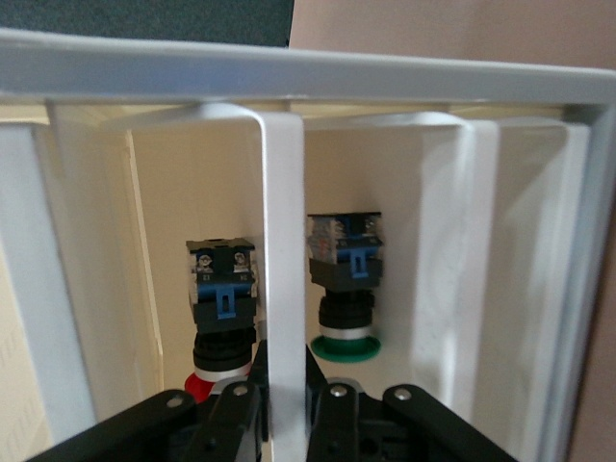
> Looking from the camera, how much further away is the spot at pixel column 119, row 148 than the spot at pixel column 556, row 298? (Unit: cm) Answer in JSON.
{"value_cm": 6}
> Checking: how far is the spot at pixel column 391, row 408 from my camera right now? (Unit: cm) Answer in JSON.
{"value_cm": 11}
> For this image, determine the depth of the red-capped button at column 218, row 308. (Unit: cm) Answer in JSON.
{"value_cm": 16}
